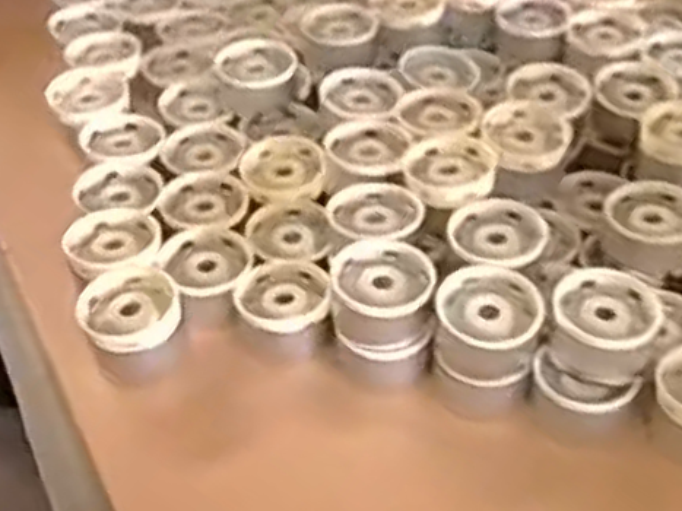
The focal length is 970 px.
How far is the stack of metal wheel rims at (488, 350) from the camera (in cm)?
65.5
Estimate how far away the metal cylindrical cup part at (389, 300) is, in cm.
65.9
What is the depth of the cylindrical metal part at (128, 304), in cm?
67.0
